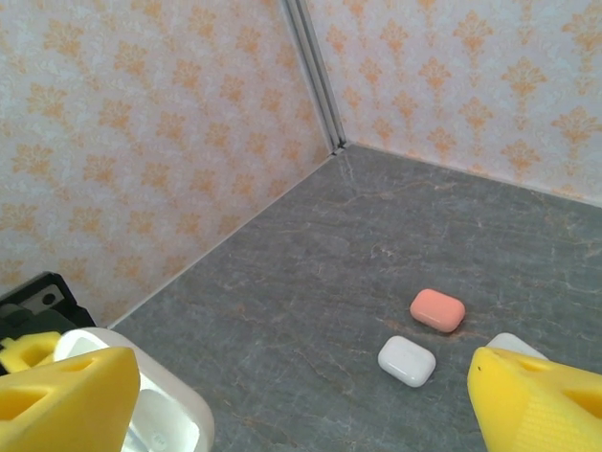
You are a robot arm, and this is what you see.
[request] How far are point 2,169 and point 110,56 from each other? [mm] Leave out the unit.
[reply] 236
[request] Between point 339,256 and point 493,136, how far is it? [mm] Leave out the unit.
[reply] 312
[request] Would you say point 493,136 is behind point 502,279, depth-wise, from the camera's view? (yes/no)
[reply] yes
[request] Which one is farther, camera-wise: point 484,392 or point 2,169?
[reply] point 2,169
[request] how far away is point 223,303 from the camera in this shot
[mm] Leave out the unit.
[reply] 609
[request] How far does point 110,56 lie from the point of view of this shot? [mm] Leave out the unit.
[reply] 591
